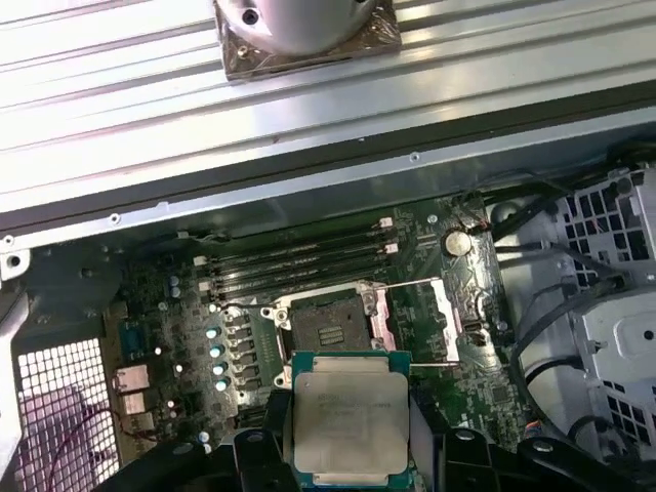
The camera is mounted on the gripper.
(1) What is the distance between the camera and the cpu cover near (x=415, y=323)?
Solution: 32.3 cm
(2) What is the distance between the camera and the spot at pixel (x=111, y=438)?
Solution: 28.1 cm
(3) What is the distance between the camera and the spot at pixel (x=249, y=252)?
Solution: 32.9 cm
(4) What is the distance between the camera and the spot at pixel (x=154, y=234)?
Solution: 26.9 cm
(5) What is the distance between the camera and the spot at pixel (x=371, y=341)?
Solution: 32.0 cm
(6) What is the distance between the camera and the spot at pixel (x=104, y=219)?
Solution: 18.3 cm
